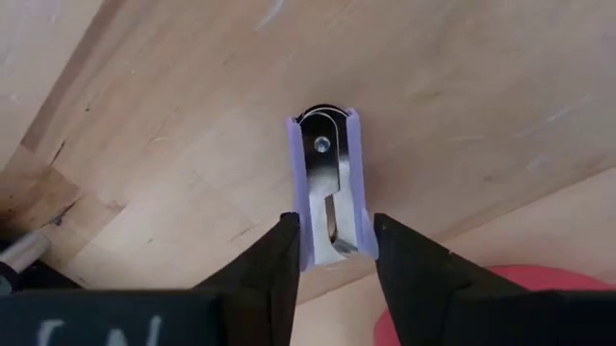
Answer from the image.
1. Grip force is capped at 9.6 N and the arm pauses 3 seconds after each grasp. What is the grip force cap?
The grip force is capped at 9.6 N.
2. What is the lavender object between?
The two dark gripper fingers
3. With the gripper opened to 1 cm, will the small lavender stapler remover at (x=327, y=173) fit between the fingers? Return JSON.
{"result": false}
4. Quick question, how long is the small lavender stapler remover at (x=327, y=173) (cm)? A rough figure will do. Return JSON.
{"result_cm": 6}
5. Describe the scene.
Two dark gripper fingers reach in from the bottom of the view, on either side of a small lavender and metal object that looks like a staple remover. Below is a worn, light brown wooden surface. Part of a rounded red object shows at the lower right, and a silver cylindrical piece shows at the left edge.
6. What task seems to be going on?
Gripping a small lavender and metal tool
